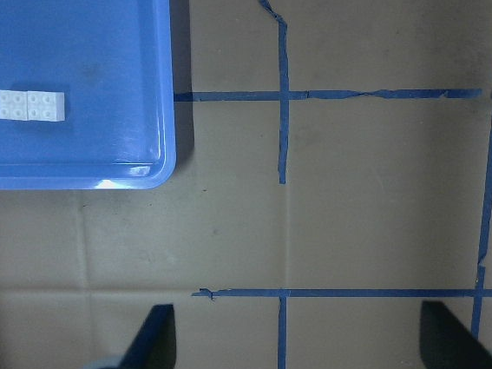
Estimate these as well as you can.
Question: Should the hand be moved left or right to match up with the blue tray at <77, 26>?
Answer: left

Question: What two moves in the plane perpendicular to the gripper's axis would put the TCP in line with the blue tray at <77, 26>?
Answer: left by 22.2 centimeters / up by 18.6 centimeters

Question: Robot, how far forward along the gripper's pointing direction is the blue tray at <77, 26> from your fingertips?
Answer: 30.3 centimeters

